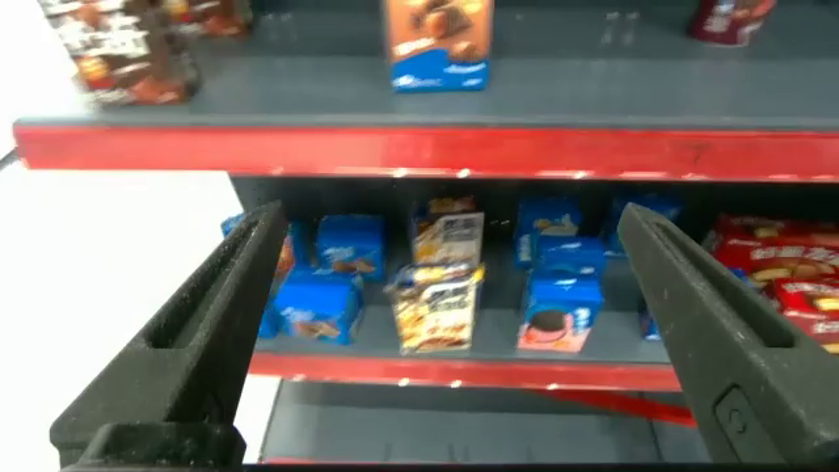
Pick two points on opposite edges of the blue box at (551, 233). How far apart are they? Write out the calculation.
Actual span ≈ 9.3 cm
Opposite edges: (515, 233), (576, 233)
Span in pixels = 576 − 515 = 61 px
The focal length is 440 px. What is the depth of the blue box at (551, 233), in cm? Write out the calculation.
Distance from the camera = focal length × actual span ÷ span in pixels = 440 × 9.3 ÷ 61 = 67.1 cm
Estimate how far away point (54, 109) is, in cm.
38.7
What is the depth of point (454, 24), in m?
0.34
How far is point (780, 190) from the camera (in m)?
0.68
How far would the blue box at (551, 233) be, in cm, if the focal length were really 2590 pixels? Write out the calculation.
Distance from the camera = focal length × actual span ÷ span in pixels = 2590 × 9.3 ÷ 61 = 394.9 cm
